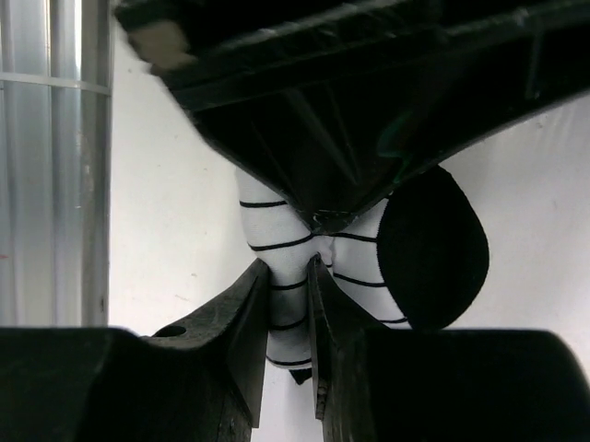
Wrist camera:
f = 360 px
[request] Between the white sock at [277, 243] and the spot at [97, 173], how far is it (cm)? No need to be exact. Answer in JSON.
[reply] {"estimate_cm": 11}
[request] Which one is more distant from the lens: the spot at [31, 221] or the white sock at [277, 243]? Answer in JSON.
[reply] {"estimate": "spot at [31, 221]"}
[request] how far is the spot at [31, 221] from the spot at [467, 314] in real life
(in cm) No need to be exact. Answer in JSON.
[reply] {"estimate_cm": 22}
